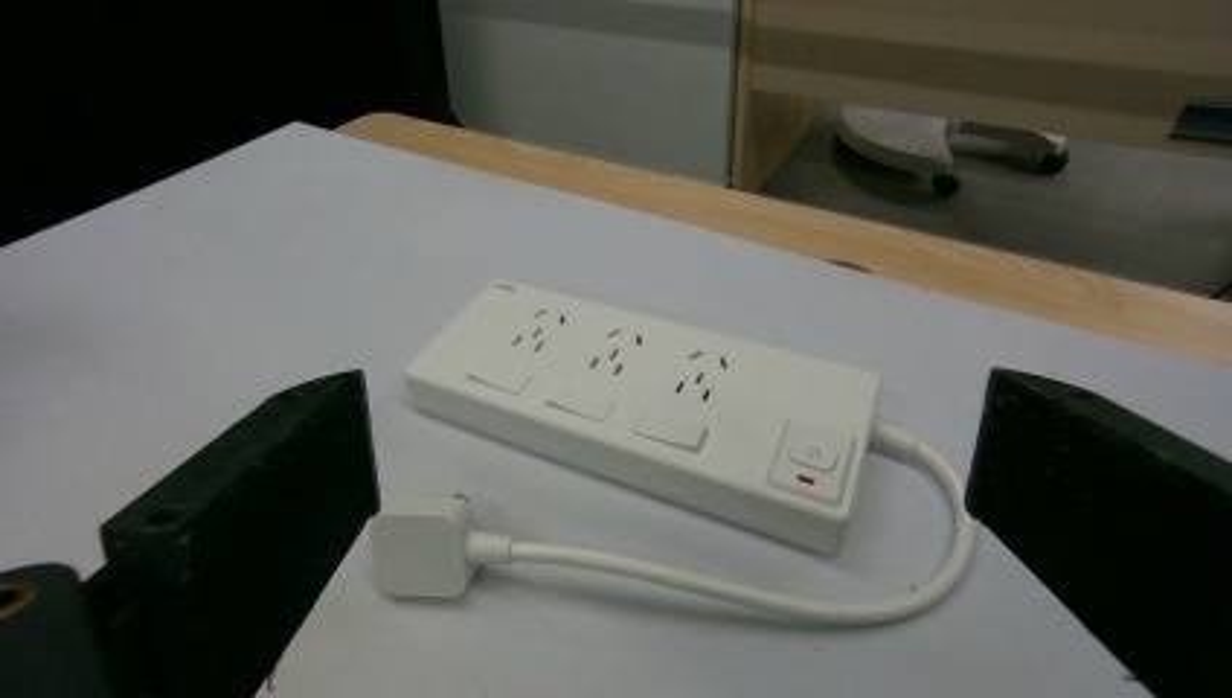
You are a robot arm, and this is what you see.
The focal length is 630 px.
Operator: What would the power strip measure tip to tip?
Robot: Approx. 20.9 centimetres.
